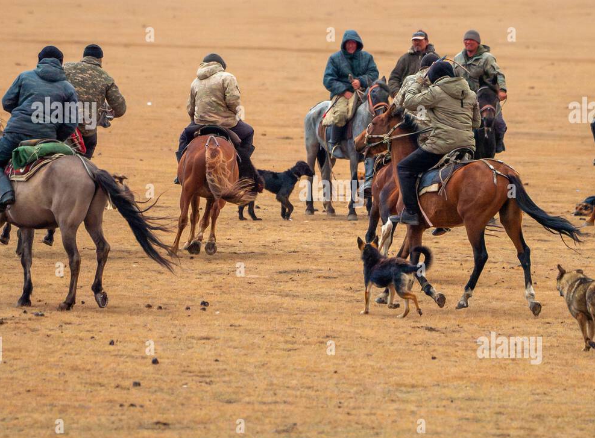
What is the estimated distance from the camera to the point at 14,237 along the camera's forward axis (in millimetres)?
16195

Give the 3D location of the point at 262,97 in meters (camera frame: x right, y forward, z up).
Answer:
(-0.98, 33.23, 3.42)

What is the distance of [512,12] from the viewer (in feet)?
168

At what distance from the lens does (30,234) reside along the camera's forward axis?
11.7m

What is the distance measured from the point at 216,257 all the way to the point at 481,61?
467 cm

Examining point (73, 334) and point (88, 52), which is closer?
point (73, 334)

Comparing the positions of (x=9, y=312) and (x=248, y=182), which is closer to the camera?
(x=9, y=312)

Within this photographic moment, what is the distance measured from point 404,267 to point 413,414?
8.99 ft

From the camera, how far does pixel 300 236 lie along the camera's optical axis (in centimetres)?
1660

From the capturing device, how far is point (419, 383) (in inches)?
351

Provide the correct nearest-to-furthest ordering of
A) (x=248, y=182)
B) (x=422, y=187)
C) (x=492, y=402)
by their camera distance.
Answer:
(x=492, y=402) → (x=422, y=187) → (x=248, y=182)

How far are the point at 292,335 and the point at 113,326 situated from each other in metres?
1.61

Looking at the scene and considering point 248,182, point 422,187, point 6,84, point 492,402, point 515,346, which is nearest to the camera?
point 492,402

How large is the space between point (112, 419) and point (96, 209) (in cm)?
371

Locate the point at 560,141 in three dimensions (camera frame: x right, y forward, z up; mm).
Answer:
(6326, 28300, 1872)

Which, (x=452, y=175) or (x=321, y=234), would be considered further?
(x=321, y=234)

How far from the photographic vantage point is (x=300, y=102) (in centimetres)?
3258

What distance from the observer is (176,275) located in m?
13.3

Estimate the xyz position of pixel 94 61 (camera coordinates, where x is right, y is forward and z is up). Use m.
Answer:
(-2.57, 15.07, 1.99)

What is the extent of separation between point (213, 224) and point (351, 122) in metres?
3.91

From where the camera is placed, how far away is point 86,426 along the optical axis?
7.69m

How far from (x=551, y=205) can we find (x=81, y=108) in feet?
28.2

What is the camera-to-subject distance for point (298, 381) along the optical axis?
29.3 ft
